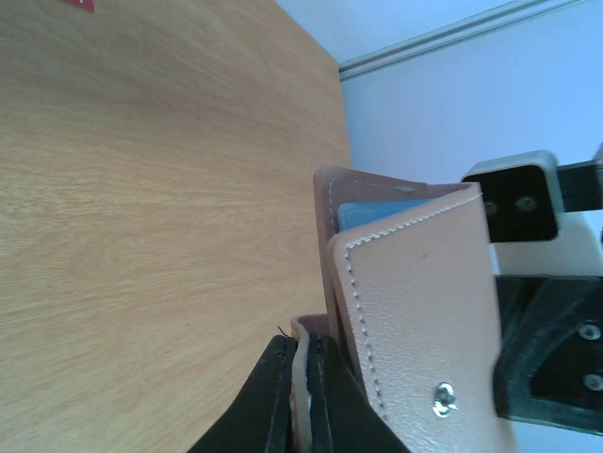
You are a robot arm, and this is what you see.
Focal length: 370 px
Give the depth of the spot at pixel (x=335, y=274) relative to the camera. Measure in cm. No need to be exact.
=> 8
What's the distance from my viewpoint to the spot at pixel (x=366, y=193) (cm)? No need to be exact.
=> 11
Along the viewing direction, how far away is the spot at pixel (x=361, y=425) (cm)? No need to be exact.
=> 5
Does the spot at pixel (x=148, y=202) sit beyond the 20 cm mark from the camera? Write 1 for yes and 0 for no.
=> 1
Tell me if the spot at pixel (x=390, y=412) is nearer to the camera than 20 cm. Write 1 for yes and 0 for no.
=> 1
